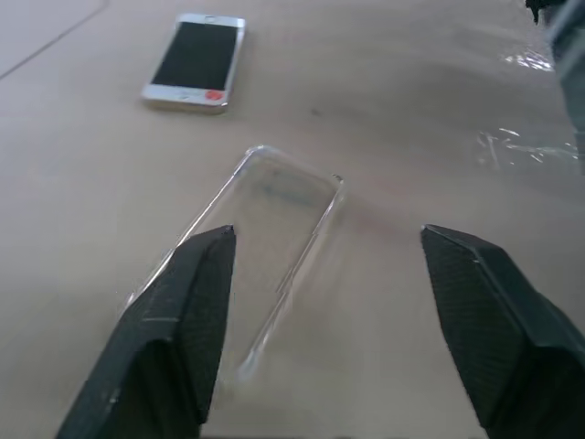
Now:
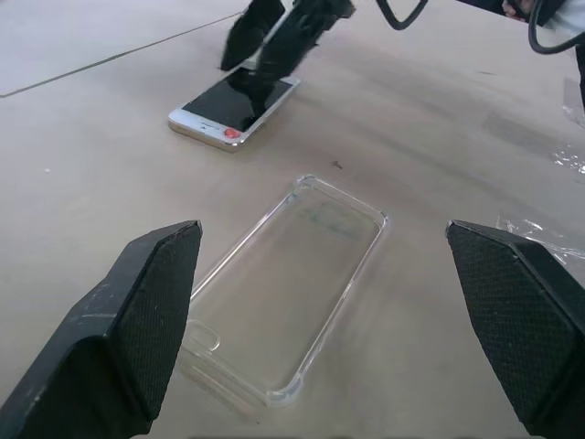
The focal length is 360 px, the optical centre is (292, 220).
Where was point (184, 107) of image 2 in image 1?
[153, 81]
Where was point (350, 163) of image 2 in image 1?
[330, 105]
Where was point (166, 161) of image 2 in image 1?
[157, 140]
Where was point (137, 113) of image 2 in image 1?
[109, 96]
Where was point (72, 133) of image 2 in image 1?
[52, 131]
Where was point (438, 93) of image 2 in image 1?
[396, 12]
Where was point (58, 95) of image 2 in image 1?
[18, 92]
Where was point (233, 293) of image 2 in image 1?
[260, 252]
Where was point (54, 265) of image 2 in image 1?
[93, 266]
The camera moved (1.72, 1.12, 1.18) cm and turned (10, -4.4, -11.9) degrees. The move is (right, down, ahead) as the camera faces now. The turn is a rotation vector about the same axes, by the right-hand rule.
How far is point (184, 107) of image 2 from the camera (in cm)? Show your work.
Match in image 1: (153, 81)
Lens distortion: small
Without the rotation = (153, 81) rotated by (-10, 4.4, 11.9) degrees = (213, 131)
Parallax in x = 213 - 184 = 29 px
Pixels from centre = 213 - 292 = -79 px
Depth = (focal length * move right - pixels from centre * move ahead) / parallax = (360 * 1.72 - (-79) * 1.18) / 29 = (619.2 - (-93.22)) / 29 = 712.42 / 29 = 24.6 cm
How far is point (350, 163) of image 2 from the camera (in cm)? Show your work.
Match in image 1: (330, 105)
Lens distortion: small
Without the rotation = (330, 105) rotated by (-10, 4.4, 11.9) degrees = (372, 183)
Parallax in x = 372 - 350 = 22 px
Pixels from centre = 372 - 292 = 80 px
Depth = (focal length * move right - pixels from centre * move ahead) / parallax = (360 * 1.72 - 80 * 1.18) / 22 = (619.2 - 94.4) / 22 = 524.8 / 22 = 23.9 cm
